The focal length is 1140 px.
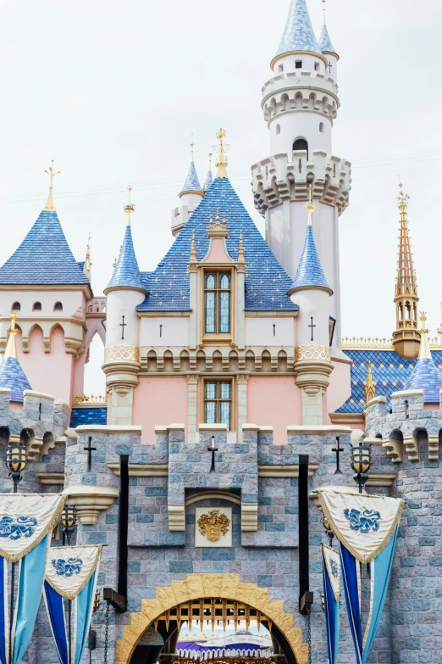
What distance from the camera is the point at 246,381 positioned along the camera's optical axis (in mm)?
30312

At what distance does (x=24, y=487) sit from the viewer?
22.6m

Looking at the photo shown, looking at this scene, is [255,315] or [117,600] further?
[255,315]

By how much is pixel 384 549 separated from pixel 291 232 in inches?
667

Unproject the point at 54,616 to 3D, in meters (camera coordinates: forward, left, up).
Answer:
(19.78, 2.90, -4.95)

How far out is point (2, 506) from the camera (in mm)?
19359

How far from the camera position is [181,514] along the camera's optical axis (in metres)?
21.1

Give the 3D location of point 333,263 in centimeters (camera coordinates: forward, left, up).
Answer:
(3569, -352, 215)

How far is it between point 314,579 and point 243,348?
33.1 feet

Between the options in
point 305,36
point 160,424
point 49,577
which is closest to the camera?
point 49,577

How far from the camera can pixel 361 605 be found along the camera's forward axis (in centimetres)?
2105

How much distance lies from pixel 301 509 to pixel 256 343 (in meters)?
9.32

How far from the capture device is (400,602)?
69.3ft

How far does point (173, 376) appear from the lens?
100ft

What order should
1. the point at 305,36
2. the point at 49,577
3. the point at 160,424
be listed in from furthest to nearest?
1. the point at 305,36
2. the point at 160,424
3. the point at 49,577

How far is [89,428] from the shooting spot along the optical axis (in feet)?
70.9

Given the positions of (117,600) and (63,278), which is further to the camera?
(63,278)

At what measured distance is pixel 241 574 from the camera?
21141 mm

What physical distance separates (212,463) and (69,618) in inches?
152

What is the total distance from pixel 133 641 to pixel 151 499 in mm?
2592

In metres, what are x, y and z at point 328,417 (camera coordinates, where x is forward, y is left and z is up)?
(31.84, -3.03, -2.40)

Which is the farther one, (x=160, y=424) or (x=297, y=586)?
(x=160, y=424)

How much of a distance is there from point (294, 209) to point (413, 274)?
252 inches
